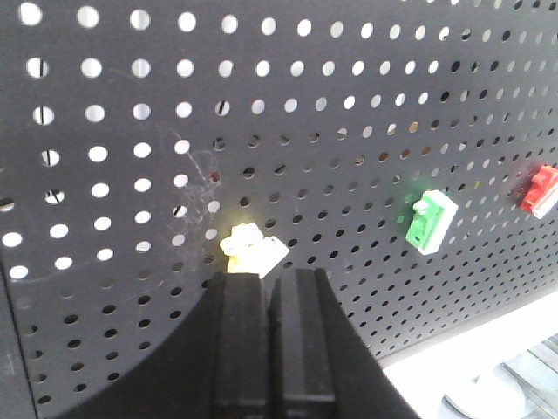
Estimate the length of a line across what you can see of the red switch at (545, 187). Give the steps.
Actual size ~ 3.6 cm
Endpoints: (534, 214), (554, 168)
Size in the image = sqrt((554 - 534)**2 + (214 - 168)**2) = 50 px
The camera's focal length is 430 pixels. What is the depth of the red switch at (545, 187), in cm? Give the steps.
Distance = focal length * actual size / size in the image = 430 * 3.6 / 50 = 31.0 cm
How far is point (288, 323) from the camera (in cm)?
8.6
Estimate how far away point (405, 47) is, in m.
0.206
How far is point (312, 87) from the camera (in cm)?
19.3
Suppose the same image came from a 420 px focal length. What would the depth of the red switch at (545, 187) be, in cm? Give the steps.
Distance = focal length * actual size / size in the image = 420 * 3.6 / 50 = 30.2 cm
